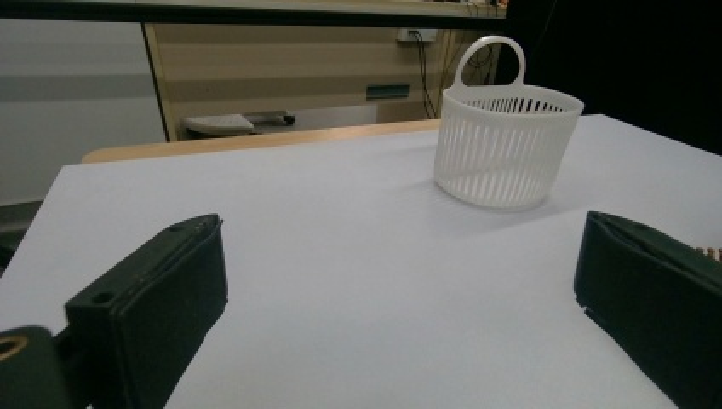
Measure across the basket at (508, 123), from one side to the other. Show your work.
Actual size ≈ 12.1 cm
Edge pixels: (443, 102), (565, 151)
Size in pixels = √((565 - 443)² + (151 - 102)²) = 131 px
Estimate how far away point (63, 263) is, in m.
0.252
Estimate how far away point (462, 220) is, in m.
0.332
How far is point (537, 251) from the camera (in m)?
0.301
